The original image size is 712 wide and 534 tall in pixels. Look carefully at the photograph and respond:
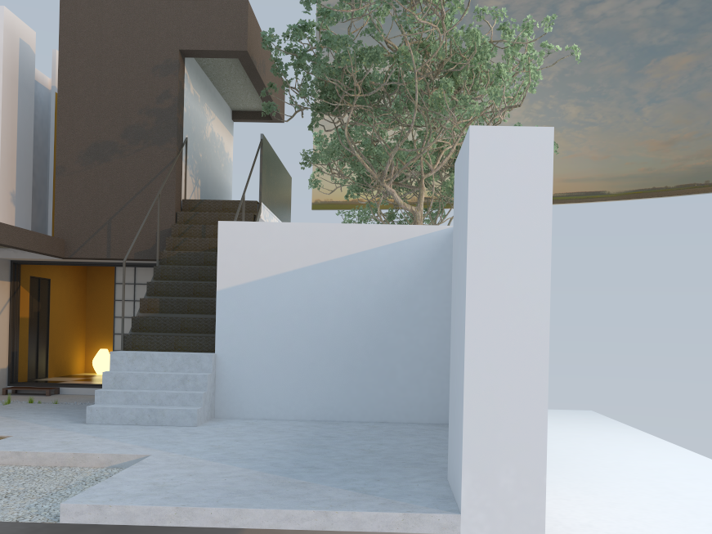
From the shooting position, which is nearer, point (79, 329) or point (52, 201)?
point (52, 201)

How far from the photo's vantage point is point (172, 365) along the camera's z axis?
8078 mm

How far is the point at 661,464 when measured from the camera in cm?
977

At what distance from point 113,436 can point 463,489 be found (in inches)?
154

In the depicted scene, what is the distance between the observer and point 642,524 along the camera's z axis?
6.64m

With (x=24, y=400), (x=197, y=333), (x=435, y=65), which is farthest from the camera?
(x=24, y=400)

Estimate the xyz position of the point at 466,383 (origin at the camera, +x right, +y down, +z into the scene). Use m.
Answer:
(0.64, 0.67, 4.10)

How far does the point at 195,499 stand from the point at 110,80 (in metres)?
8.07

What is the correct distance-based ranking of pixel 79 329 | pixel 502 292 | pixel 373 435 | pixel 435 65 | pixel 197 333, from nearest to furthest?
pixel 502 292 < pixel 373 435 < pixel 197 333 < pixel 435 65 < pixel 79 329

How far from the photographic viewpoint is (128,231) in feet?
34.7

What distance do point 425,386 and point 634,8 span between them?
16276 millimetres

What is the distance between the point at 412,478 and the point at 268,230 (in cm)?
408

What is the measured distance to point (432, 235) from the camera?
27.0ft

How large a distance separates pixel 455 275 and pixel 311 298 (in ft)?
11.8

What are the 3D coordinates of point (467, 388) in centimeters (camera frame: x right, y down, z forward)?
(64, 70, 410)

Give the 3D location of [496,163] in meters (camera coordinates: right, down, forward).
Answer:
(0.81, -0.60, 4.20)

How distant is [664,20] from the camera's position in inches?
776

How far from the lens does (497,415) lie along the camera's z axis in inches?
161

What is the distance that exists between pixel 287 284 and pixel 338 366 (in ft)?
3.62

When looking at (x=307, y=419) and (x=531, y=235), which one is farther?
(x=307, y=419)

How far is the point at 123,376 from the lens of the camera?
789cm

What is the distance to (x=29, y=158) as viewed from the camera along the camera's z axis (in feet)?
39.2
